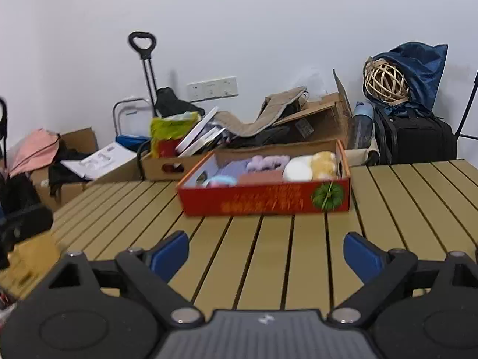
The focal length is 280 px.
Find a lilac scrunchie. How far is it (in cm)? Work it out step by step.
Position in the image: (268, 161)
Edge pixels: (247, 164), (288, 161)
Span in the image = sqrt((288 - 247)**2 + (164 - 161)**2) = 41 px
Physical span ~ 10.0 cm
Distance = focal length * physical span / span in the image = 280 * 10.0 / 41 = 68.3 cm
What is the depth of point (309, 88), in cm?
112.3
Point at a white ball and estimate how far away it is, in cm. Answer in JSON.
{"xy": [297, 171], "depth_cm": 58.6}
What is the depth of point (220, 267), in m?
0.390
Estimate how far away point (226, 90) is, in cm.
125.3
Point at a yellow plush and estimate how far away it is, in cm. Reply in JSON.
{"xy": [324, 163], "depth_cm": 58.3}
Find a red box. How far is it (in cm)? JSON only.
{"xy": [266, 199], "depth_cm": 49.7}
